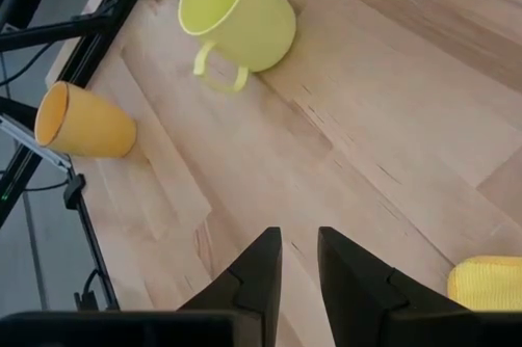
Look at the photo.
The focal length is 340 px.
<question>vertical offset, wrist-cam image, gripper line to the yellow cloth at [495, 283]
Measure in inches.</question>
<answer>The yellow cloth at [495, 283] is 3.0 inches down.</answer>
<question>Left or right of the gripper: the yellow-green mug at [240, 23]?</question>
<answer>It's left for the yellow-green mug at [240, 23].</answer>
<question>how far sideways is the looped handle at [202, 56] from the tool tip
Measure in inches.</question>
<answer>My estimate is 2.9 inches left.</answer>
<question>In which direction and by how much should the end effector translate sideways to align with the yellow cloth at [495, 283]? Measure in inches.</question>
<answer>Around 5.1 inches right.</answer>
<question>What's the distance from my viewpoint to the yellow cloth at [495, 283]? Measure in inches.</question>
<answer>Close to 8.2 inches.</answer>
<question>how much further does the gripper need to advance to be level with the yellow-green mug at [240, 23]
Measure in inches.</question>
<answer>Estimated 8.9 inches.</answer>
